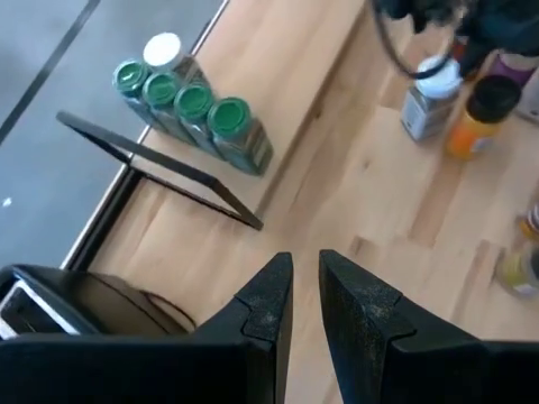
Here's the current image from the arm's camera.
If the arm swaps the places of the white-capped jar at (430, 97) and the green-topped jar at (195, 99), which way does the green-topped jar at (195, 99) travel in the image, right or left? right
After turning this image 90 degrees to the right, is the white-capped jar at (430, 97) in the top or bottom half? bottom
